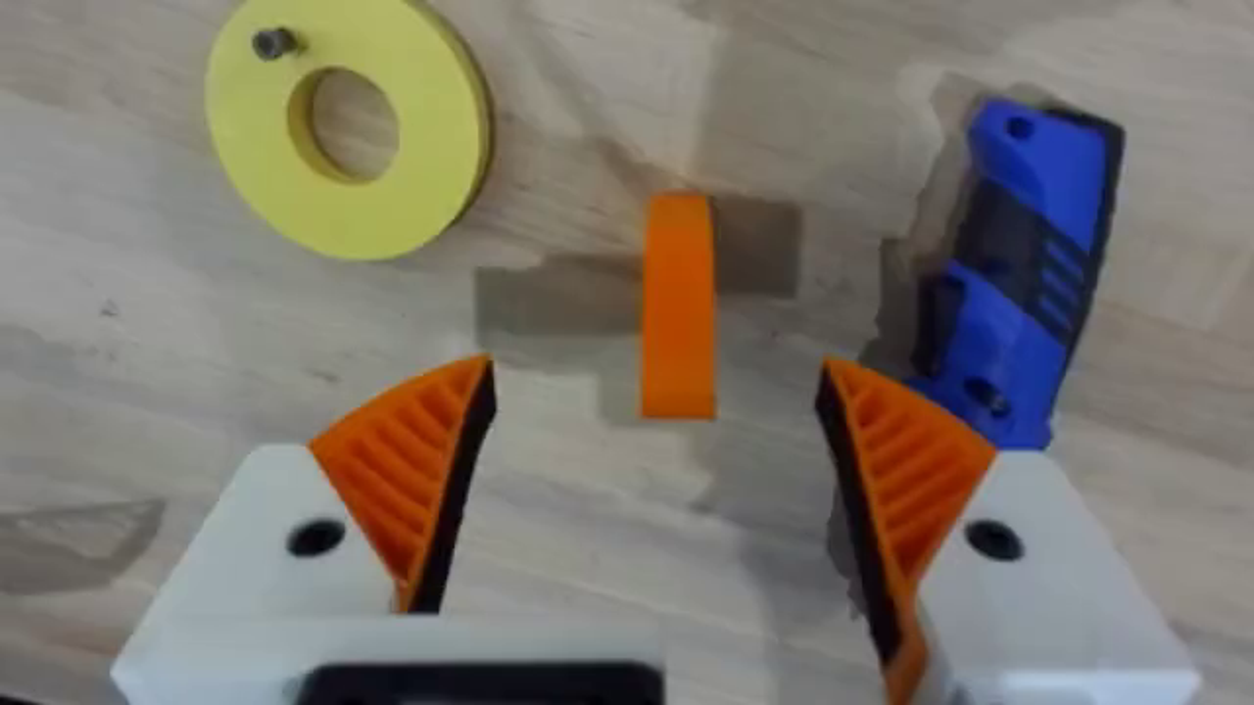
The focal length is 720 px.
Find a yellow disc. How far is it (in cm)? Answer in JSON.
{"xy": [359, 218], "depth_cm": 24.6}
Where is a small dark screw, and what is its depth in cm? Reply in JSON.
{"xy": [271, 40], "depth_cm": 21.3}
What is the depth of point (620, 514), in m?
0.311
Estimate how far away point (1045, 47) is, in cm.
23.2
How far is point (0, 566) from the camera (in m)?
0.335
